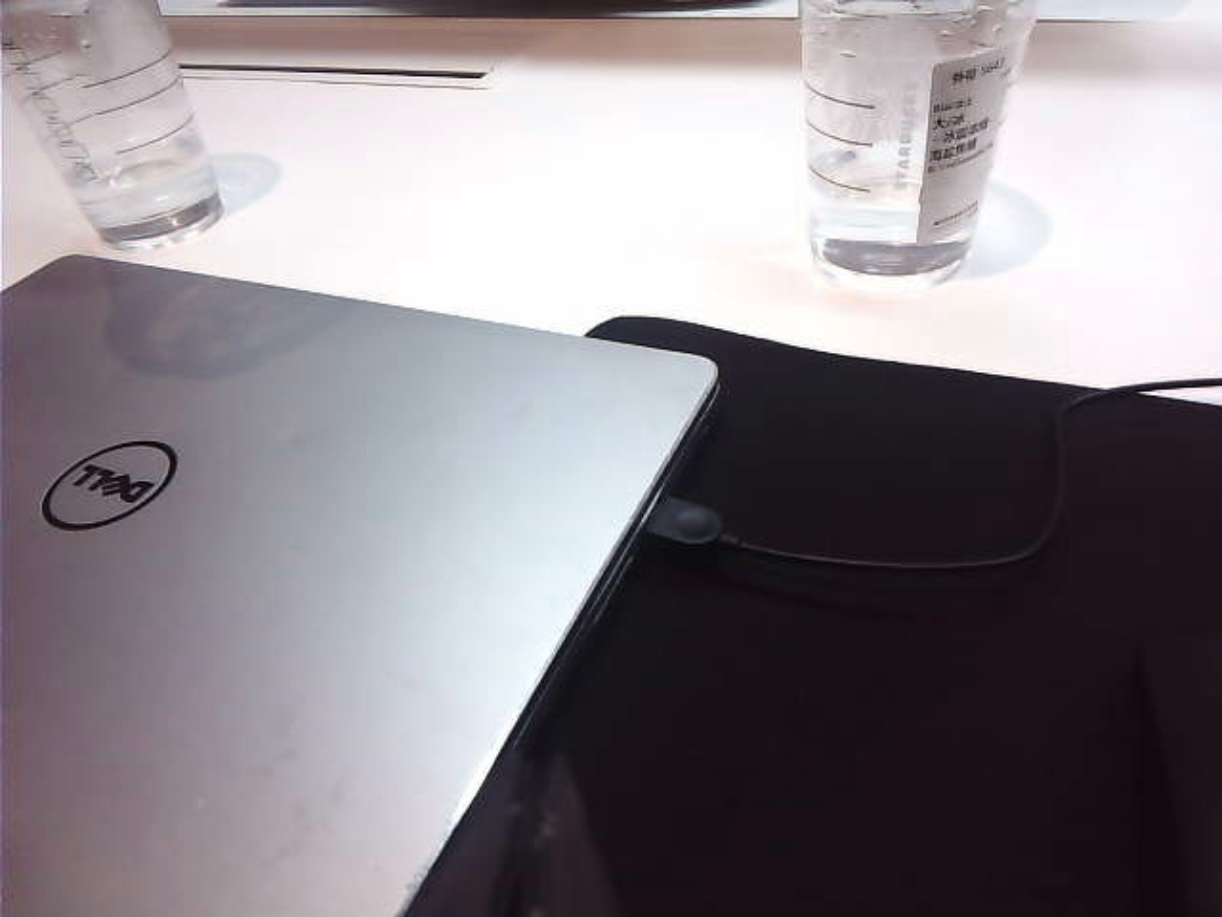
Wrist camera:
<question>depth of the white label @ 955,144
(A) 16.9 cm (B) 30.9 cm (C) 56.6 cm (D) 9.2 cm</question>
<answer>B</answer>
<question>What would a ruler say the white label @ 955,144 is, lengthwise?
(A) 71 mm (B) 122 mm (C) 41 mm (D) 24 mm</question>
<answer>A</answer>
